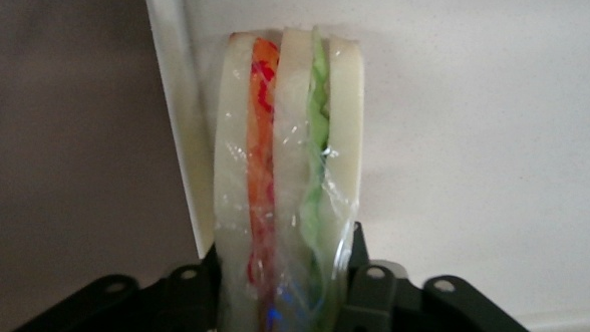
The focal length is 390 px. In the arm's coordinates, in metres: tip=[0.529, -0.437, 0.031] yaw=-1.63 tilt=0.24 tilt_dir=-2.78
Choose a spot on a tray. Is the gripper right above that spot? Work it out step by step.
Tray: at (482, 20)
Where the gripper would land: (292, 200)
Offset right in the image: about 0.083 m
Offset up in the image: about 0.085 m
Image right, in the arm's axes = (cos(yaw), sin(yaw)) = (cos(-1.63), sin(-1.63)) = (-0.059, -0.998)
Image up, in the arm's axes = (-sin(yaw), cos(yaw)) = (0.998, -0.059)
Move = offset right * image right + offset up * image up = 0.083 * (-0.059, -0.998) + 0.085 * (0.998, -0.059) = (0.080, -0.088) m
Target = tip + move = (0.529, -0.437) + (0.080, -0.088) = (0.609, -0.525) m
Length of the move = sqrt(0.080^2 + (-0.088)^2) = 0.119 m
Lined up (within 0.02 m)? 0.119 >= 0.02, so no
